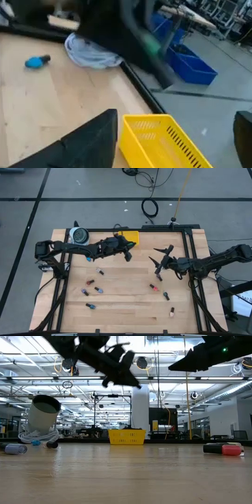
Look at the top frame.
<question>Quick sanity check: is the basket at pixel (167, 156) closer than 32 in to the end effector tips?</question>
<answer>yes</answer>
